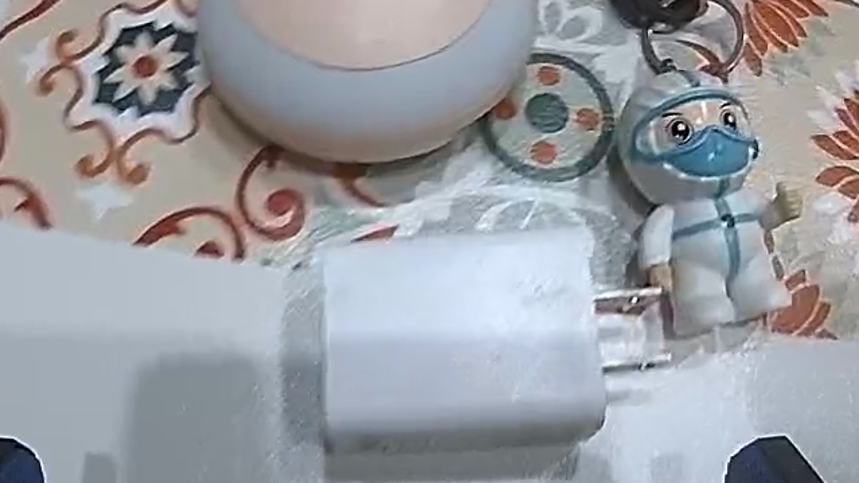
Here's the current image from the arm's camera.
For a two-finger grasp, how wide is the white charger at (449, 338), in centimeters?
About 3.6 centimeters across.
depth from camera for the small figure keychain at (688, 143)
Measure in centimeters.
14.7 centimeters, roughly.
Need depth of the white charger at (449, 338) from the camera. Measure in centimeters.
Estimated at 13.4 centimeters.
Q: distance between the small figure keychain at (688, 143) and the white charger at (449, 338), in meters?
Estimated: 0.059 meters.
